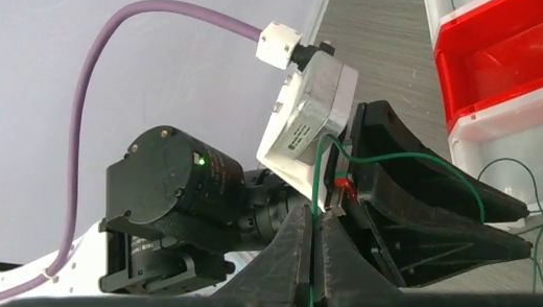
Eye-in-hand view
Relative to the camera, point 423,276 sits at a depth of 27.8 cm.
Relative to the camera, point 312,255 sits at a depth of 10.3 cm.
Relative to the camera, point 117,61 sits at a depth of 74.7 cm.
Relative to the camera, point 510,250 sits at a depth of 25.2 cm.
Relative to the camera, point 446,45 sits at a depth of 54.8 cm.
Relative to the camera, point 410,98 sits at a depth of 63.8 cm.
